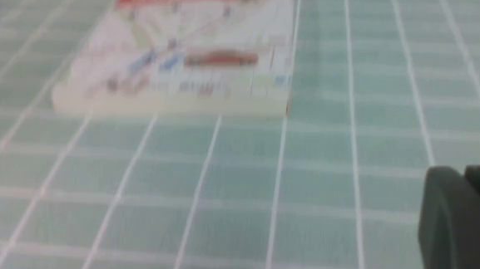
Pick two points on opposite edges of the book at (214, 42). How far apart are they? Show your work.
Actual span ≈ 17.2 cm
Edges: (86, 42), (293, 42)
Span in the image = 293 - 86 = 207 px
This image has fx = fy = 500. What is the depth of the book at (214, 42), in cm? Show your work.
Distance from the camera = focal length * actual span / span in the image = 500 * 17.2 / 207 = 41.5 cm
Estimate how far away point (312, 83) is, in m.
0.382
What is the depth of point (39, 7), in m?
0.492
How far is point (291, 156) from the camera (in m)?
0.321
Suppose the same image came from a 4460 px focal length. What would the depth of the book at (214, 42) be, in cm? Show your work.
Distance from the camera = focal length * actual span / span in the image = 4460 * 17.2 / 207 = 370.6 cm
